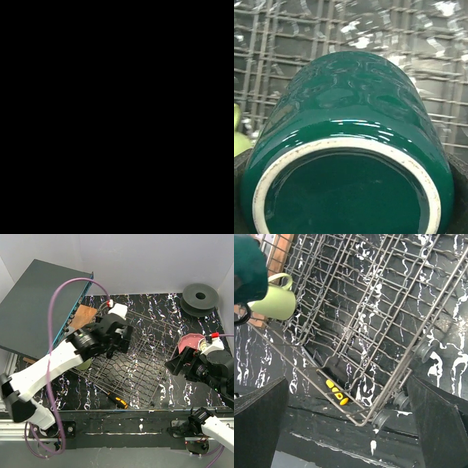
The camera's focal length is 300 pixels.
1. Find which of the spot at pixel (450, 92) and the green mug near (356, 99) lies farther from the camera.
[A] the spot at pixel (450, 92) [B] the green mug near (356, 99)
A
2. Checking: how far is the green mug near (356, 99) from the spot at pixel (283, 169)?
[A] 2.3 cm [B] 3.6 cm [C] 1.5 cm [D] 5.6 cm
B
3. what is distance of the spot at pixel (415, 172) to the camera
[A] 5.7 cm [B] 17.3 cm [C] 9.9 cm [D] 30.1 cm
C
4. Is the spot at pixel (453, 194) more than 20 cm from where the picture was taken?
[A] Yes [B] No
B
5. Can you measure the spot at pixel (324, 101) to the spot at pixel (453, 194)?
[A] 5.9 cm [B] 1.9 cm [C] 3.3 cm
A
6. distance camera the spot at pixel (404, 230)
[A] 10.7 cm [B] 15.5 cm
A
